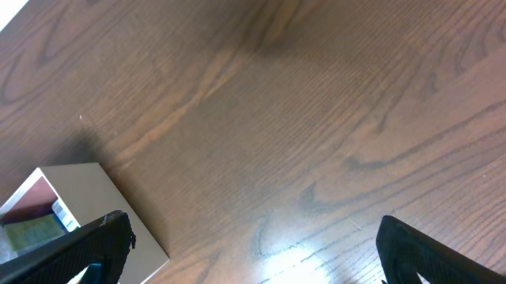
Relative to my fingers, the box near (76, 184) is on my left.
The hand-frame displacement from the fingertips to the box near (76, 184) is 23.0 cm to the left, 12.0 cm down and 20.6 cm forward.
